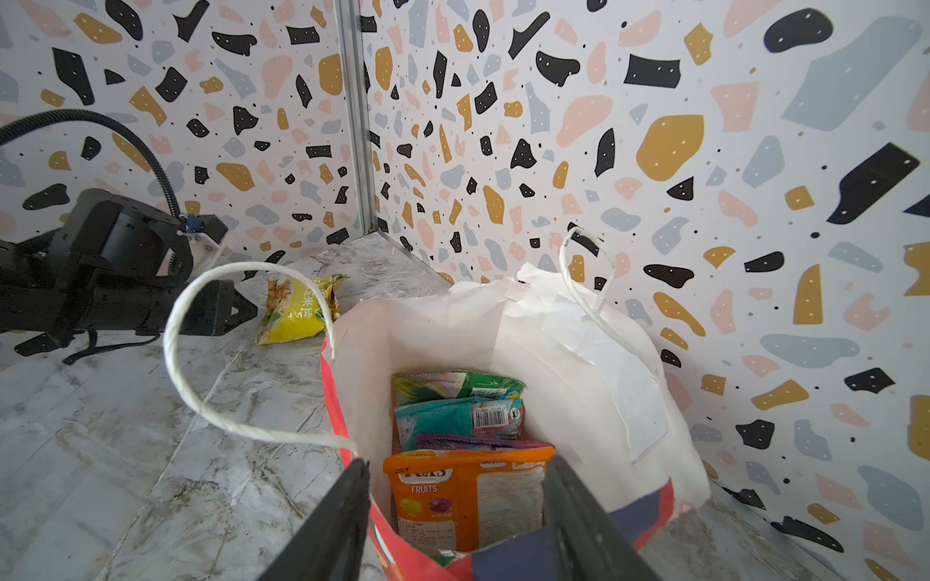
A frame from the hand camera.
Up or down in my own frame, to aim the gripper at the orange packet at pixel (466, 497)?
Down
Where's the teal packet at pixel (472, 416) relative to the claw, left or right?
Right
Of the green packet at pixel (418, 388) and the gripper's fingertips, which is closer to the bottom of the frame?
The gripper's fingertips
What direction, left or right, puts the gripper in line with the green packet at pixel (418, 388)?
Left
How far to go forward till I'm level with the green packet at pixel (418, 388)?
18.8 centimeters
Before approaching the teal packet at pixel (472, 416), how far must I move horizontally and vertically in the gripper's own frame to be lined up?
Right: 1.3 centimeters, then down: 16.5 centimeters
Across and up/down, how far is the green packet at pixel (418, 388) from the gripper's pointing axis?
Left: 4.2 centimeters, then down: 14.1 centimeters
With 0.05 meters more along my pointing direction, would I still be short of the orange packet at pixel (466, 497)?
Yes
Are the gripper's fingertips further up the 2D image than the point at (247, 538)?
Yes
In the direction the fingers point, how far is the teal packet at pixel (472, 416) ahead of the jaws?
17.7 centimeters
